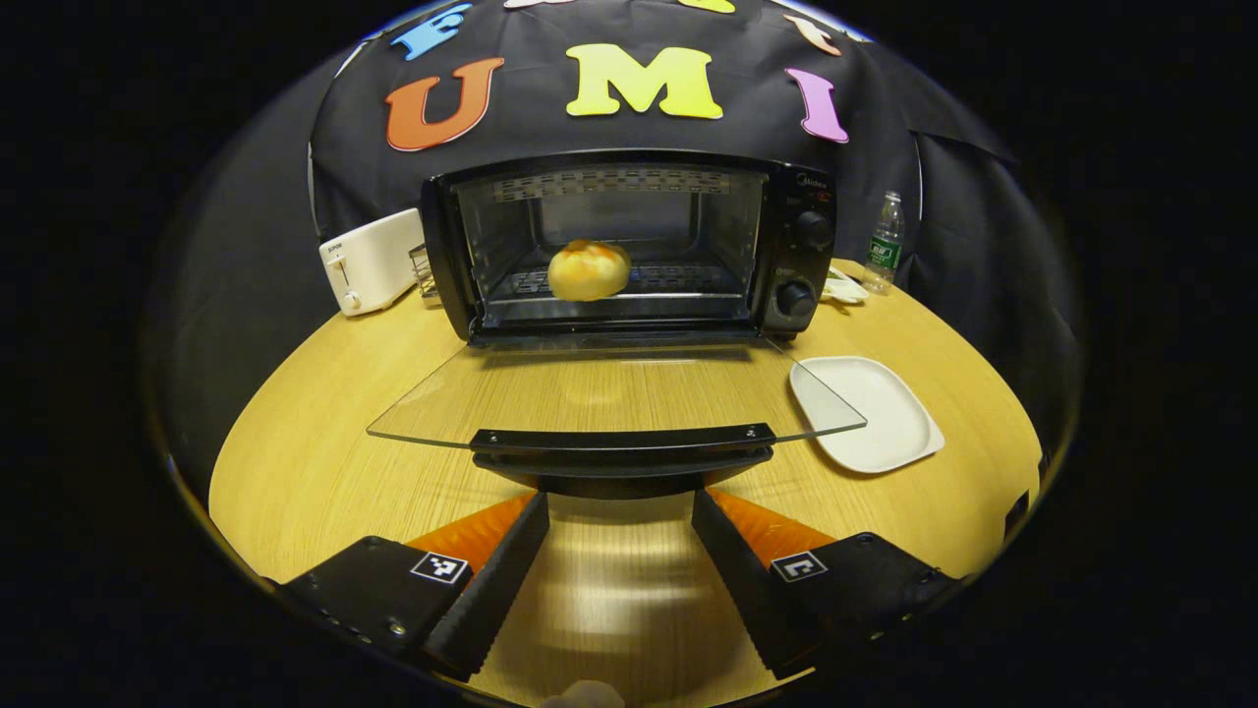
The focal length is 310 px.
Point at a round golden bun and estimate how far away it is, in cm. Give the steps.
Position in the image: (589, 269)
Edge pixels: (547, 270), (629, 270)
Apparent span = 629 − 547 = 82 px
Real span ≈ 6.3 cm
Distance from the camera = focal length × real span / apparent span = 310 × 6.3 / 82 = 23.8 cm
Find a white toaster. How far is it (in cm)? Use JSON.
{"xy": [369, 261], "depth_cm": 30.8}
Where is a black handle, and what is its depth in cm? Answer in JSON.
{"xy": [621, 448], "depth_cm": 10.9}
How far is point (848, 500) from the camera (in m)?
0.137
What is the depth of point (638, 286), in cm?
29.9
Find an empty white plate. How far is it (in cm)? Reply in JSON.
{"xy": [870, 413], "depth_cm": 19.0}
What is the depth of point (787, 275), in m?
0.214
